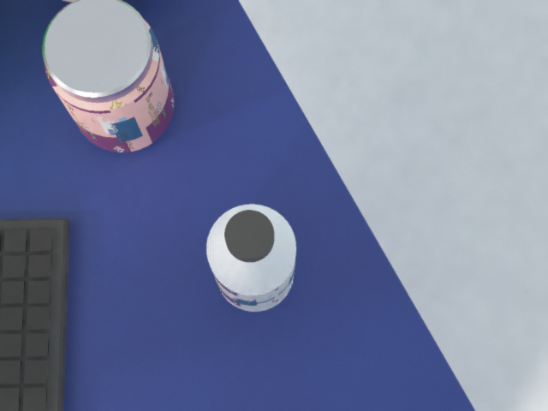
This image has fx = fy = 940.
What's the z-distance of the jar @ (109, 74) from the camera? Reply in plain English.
It's 610 millimetres away.
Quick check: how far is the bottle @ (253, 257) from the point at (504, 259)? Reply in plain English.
Best guess: 877 millimetres.
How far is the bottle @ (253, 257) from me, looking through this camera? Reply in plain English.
Roughly 562 millimetres from the viewpoint.
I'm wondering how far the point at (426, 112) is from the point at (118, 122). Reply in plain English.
844 millimetres or so.
